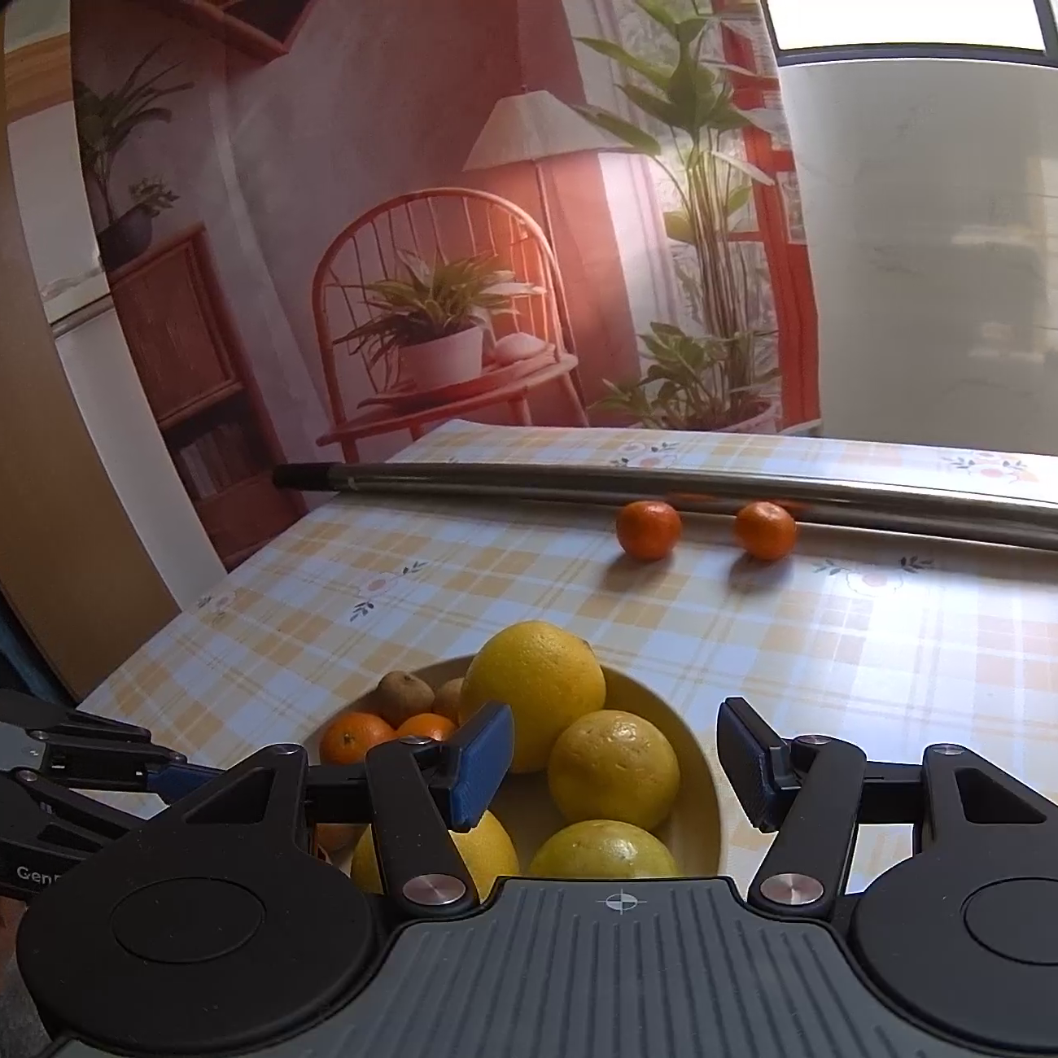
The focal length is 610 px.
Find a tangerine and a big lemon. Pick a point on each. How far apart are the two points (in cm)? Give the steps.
Tangerine: pixel (766, 531), depth ≈ 32.7 cm
Big lemon: pixel (594, 846), depth ≈ 16.2 cm
Gap in the image plane ≈ 13.4 cm
Depth gap = 32.7 - 16.2 = 16.5 cm
Distance = √(gap in the image plane² + depth gap²) = √(13.4² + 16.5²) = 21.3 cm
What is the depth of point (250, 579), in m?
0.458
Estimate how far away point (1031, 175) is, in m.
0.831
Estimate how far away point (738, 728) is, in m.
0.122
